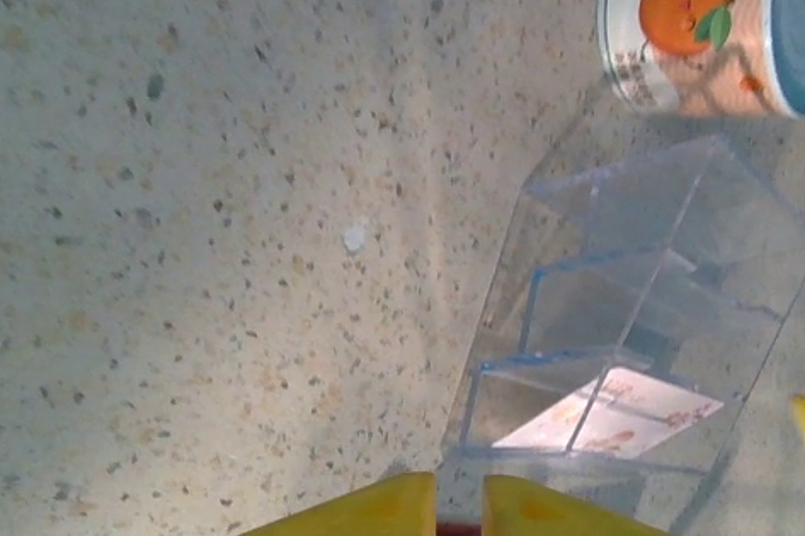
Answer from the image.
In end-effector terms, how much left/right and up/down until the tool tip points at the can @ (730, 4) (cm)?
Answer:
Right by 8.3 cm / up by 5.2 cm
How far to go forward till I'm level with the can @ (730, 4) (cm)?
Answer:
Roughly 15.3 cm
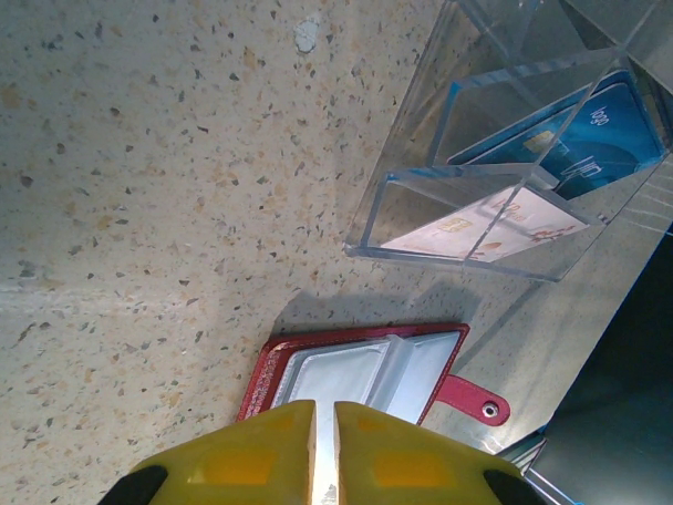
How far to go forward till I'm level with the card holder @ (369, 371) (cm)?
Answer:
Roughly 9.1 cm
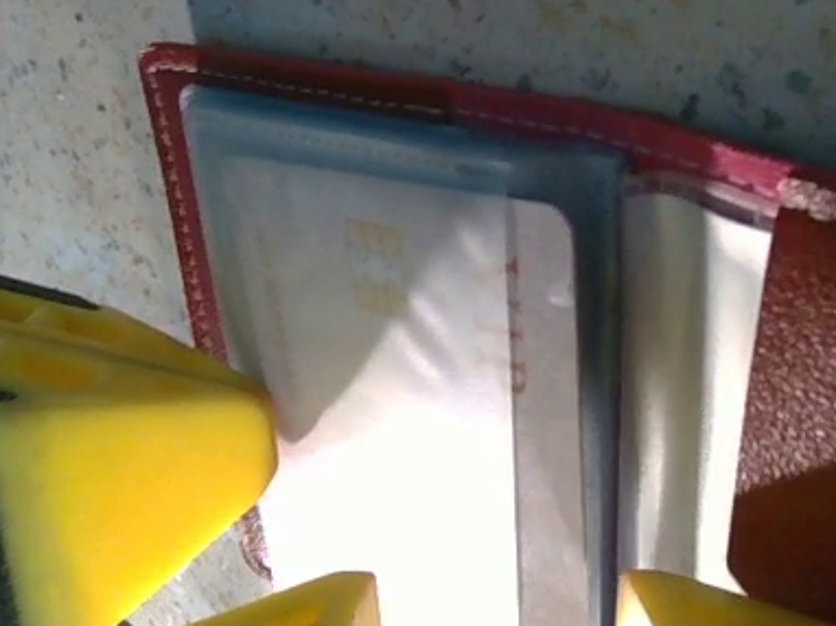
How far to go forward till I'm level with the white credit card @ (414, 482) (cm)?
Answer:
Roughly 2.2 cm
